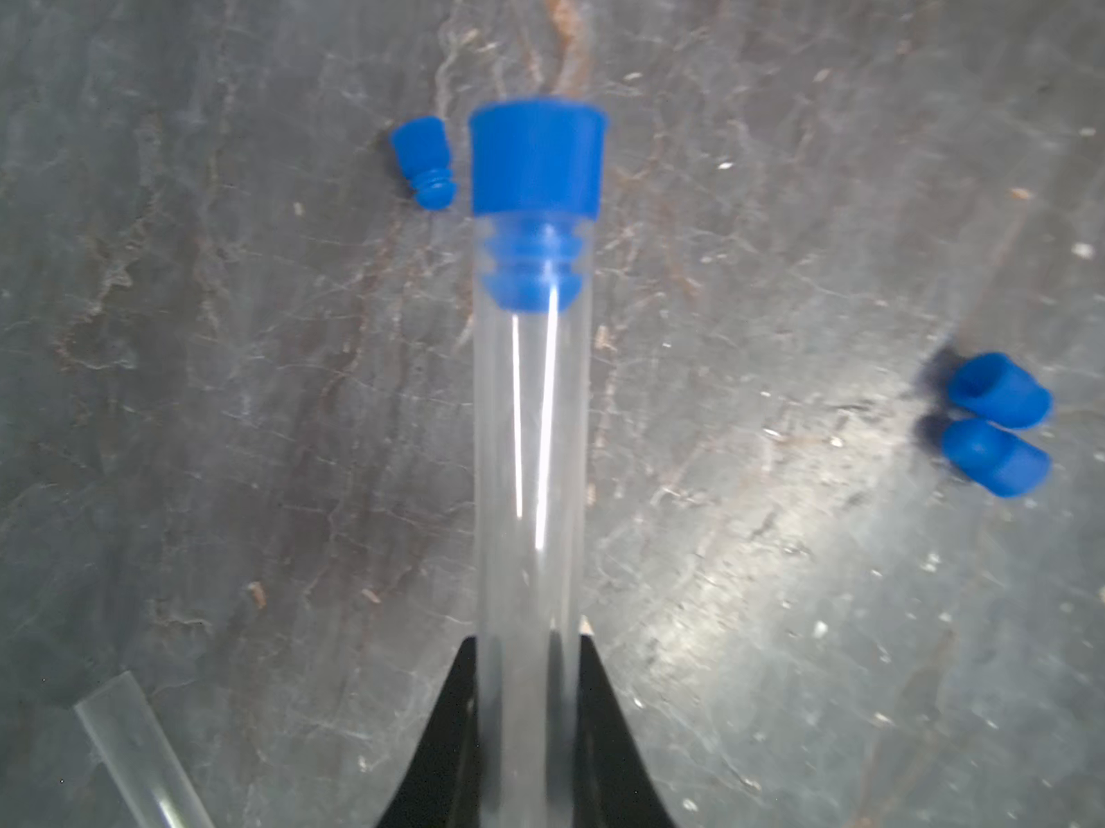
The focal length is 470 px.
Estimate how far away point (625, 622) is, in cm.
15.1
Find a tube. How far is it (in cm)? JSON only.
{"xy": [117, 716], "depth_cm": 16.2}
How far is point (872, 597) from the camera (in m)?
0.147
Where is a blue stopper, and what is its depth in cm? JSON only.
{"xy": [422, 136], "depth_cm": 13.2}
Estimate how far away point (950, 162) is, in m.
0.138
